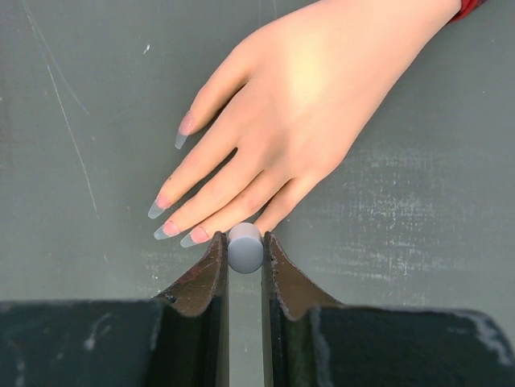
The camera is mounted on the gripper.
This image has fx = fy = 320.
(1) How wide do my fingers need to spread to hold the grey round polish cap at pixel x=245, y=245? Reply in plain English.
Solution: For the grey round polish cap at pixel x=245, y=245, the width is 0.014 m.
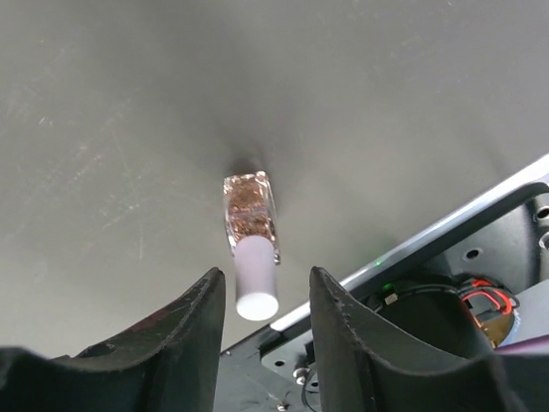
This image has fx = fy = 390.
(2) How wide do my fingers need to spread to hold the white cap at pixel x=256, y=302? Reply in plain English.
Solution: For the white cap at pixel x=256, y=302, the width is 0.014 m.
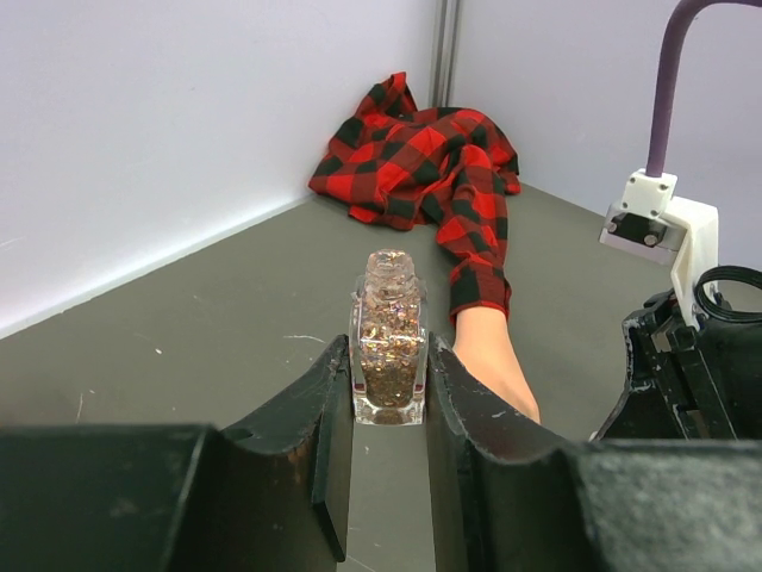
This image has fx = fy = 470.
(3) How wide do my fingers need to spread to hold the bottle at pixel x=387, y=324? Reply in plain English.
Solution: For the bottle at pixel x=387, y=324, the width is 0.019 m.
